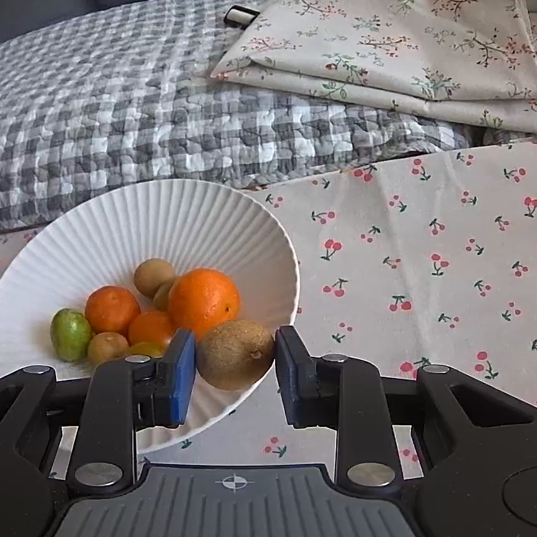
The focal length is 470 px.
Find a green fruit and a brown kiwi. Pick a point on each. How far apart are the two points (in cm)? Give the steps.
Green fruit: at (70, 335), depth ~ 27.4 cm
Brown kiwi: at (236, 354), depth ~ 12.8 cm
Offset across the image ~ 10.9 cm
Depth offset = 27.4 - 12.8 = 14.6 cm
Distance = sqrt(offset across the image**2 + depth offset**2) = sqrt(10.9**2 + 14.6**2) = 18.2 cm
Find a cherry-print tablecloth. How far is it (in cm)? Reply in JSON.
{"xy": [485, 282], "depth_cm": 27.3}
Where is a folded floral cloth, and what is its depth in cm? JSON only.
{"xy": [391, 52], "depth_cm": 41.1}
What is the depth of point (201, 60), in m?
0.488
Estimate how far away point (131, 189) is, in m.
0.365
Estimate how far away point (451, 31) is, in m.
0.413
